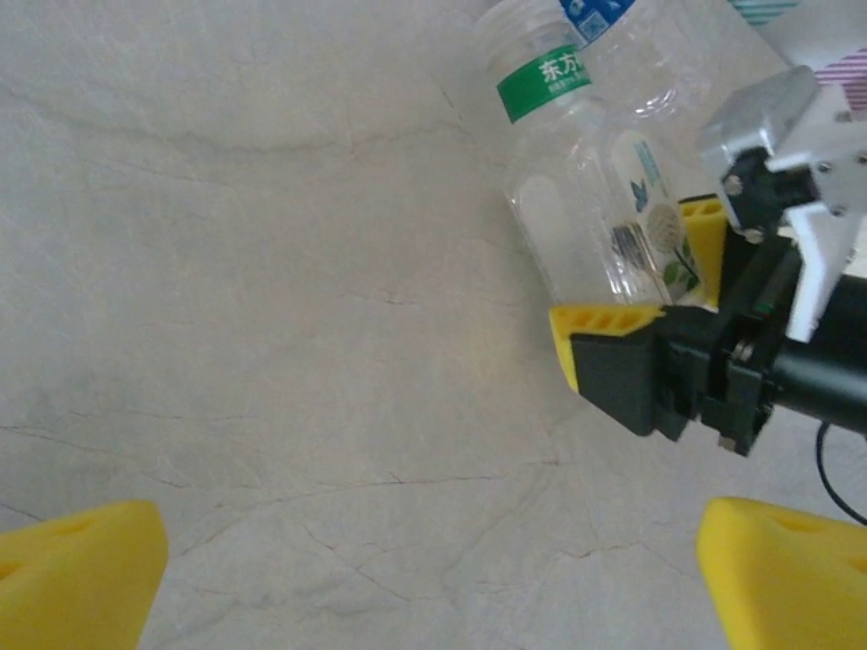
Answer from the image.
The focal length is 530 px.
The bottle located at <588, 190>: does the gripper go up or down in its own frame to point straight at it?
up
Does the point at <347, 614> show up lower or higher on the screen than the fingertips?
lower
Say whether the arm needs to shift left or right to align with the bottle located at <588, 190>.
right
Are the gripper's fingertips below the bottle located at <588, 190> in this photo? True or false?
true
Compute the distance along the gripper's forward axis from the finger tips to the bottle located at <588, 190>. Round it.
6 in
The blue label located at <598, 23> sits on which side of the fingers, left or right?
right
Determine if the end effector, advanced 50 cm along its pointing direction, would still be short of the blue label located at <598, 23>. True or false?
false
